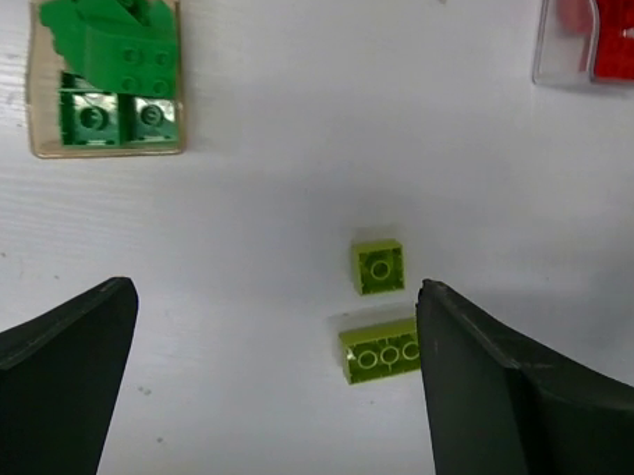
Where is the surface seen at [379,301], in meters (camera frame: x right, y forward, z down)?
(0.045, 0.399, 0.046)

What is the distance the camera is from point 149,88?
28.6 centimetres

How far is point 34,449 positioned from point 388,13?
336 mm

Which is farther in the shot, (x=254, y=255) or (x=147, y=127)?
(x=254, y=255)

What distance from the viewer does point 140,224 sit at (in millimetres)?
355

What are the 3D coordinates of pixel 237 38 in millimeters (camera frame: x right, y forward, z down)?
(-51, 342, -126)

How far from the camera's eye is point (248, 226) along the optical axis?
369 mm

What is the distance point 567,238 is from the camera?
1.368 ft

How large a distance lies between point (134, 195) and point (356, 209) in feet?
0.489

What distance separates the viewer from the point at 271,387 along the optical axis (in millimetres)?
398

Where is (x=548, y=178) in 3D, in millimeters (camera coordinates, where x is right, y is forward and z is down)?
(167, 403, -42)

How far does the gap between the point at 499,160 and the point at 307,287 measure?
163 millimetres

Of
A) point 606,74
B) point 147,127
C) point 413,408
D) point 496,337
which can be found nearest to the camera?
point 496,337

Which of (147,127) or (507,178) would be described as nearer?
(147,127)

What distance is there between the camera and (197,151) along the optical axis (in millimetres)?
352

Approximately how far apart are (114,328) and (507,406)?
9.3 cm

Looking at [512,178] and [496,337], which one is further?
[512,178]

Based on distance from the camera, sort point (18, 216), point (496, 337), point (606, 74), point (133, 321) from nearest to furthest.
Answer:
point (496, 337), point (133, 321), point (18, 216), point (606, 74)

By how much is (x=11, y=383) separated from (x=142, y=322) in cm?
29.6

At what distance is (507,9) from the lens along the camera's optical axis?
372 millimetres

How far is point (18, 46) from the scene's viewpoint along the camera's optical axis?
0.319 m

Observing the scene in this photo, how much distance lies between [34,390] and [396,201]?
31.5 cm

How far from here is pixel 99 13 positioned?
277mm
